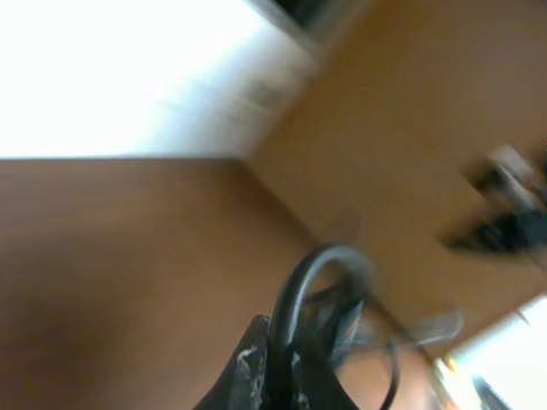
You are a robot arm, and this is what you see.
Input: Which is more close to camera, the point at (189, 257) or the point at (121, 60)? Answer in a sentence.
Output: Out of the point at (189, 257) and the point at (121, 60), closest to the camera is the point at (121, 60).
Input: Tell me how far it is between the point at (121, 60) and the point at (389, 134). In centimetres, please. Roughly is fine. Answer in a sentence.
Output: distance from the point at (121, 60) to the point at (389, 134) is roughly 68 cm
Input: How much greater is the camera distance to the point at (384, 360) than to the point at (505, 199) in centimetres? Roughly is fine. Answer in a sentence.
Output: The extra depth of the point at (384, 360) over the point at (505, 199) is 36 cm.
